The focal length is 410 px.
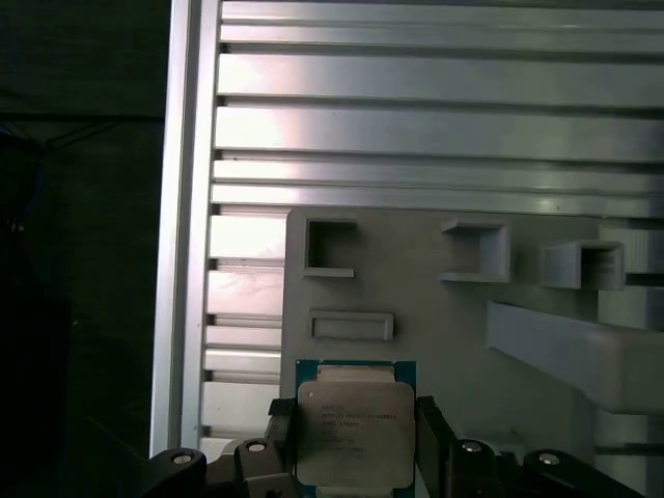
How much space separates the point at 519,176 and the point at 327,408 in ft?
0.745

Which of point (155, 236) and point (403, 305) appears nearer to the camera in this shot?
point (403, 305)

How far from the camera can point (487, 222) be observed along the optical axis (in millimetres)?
249

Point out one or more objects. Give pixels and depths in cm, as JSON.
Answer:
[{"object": "cpu", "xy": [357, 424], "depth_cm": 14.9}, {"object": "grey fixture", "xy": [455, 338], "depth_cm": 28.3}]

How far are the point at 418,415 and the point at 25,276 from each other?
52.46 inches

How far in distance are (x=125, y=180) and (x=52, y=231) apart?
25.8 centimetres

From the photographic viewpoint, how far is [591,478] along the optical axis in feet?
0.318

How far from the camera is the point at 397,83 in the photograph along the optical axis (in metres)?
0.297

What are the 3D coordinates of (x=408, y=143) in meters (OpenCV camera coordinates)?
(0.056, -0.079, 0.296)

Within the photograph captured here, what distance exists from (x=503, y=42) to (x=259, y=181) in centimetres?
20.4

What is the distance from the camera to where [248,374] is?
0.294 m

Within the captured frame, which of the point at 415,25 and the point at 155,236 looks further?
the point at 155,236

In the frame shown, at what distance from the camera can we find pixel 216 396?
293 mm

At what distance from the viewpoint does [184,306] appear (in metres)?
0.298

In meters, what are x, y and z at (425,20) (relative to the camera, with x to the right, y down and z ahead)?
(0.070, -0.171, 0.299)

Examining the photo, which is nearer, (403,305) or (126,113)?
(403,305)

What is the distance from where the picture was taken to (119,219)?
3.818 feet

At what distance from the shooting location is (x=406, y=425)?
148 mm
